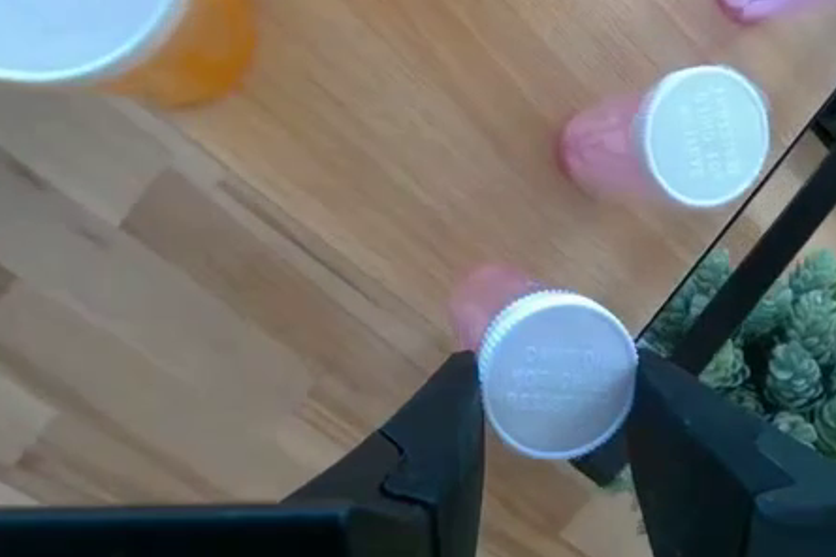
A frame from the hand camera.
Prompt: Relative to the white cap at column 556, row 349, is the pink bottle at column 665, row 145 up or down in the image?
Response: up

Prompt: At a 1 cm opening, is the white cap at column 556, row 349 narrow enough for the gripper fingers?
Response: no

Prompt: Based on the photo, is the pink bottle at column 665, row 145 narrow enough to grip with fingers that open to 4.4 cm?
Response: yes

Prompt: In which direction, left or right, would the pink bottle at column 665, row 145 need to slide to be horizontally centred in this wrist-camera image?
Response: left

